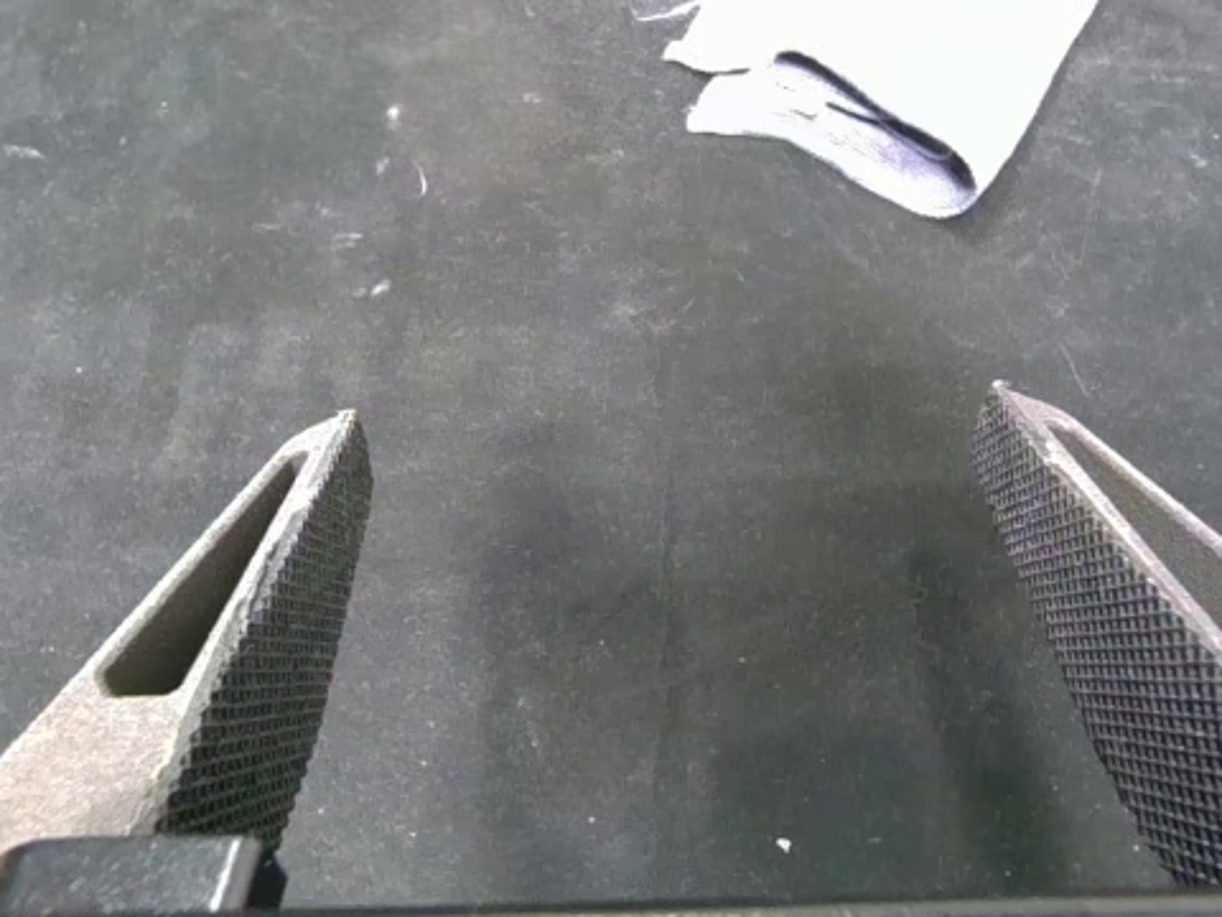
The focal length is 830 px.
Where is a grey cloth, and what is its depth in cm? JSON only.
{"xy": [902, 90], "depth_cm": 24.1}
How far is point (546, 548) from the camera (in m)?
0.193
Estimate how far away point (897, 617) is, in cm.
18.8
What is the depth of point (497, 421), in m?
0.206
